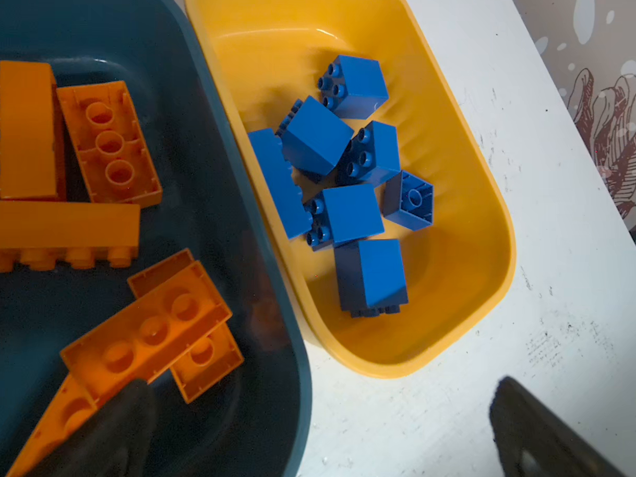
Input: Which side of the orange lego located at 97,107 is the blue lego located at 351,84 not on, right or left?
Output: left
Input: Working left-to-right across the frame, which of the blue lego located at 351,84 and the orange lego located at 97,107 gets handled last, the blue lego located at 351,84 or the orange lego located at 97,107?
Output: the blue lego
